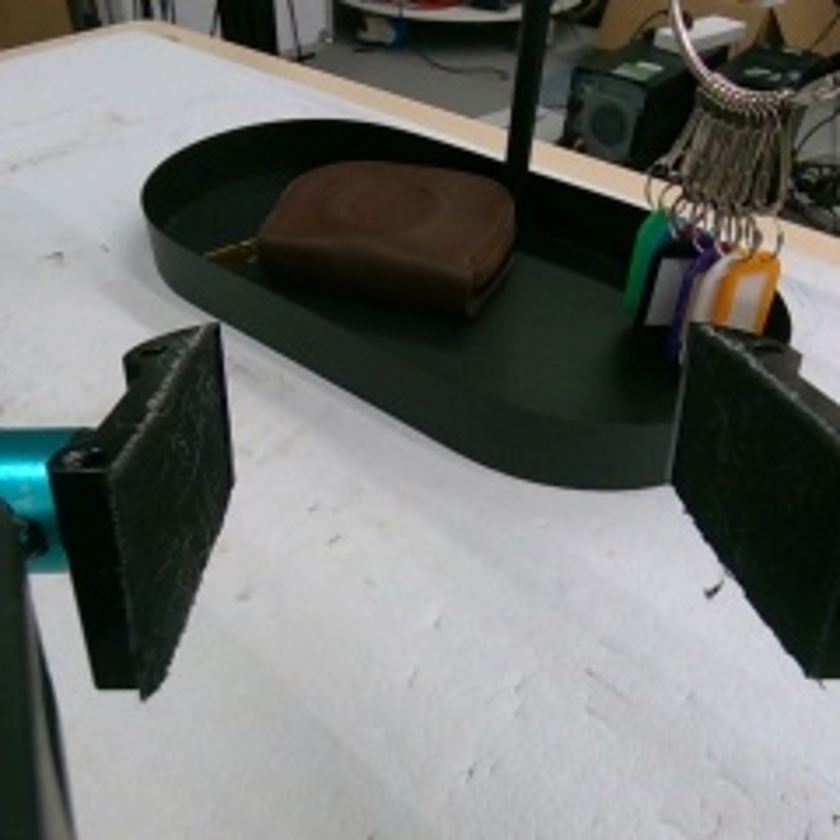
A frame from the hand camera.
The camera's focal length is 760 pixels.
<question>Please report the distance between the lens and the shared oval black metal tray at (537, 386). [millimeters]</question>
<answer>292 mm</answer>
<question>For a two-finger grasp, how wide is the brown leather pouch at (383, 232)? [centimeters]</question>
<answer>10.7 cm</answer>
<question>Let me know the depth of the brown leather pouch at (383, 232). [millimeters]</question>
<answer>325 mm</answer>
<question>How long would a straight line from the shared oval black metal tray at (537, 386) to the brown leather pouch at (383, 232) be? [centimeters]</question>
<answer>9.5 cm</answer>
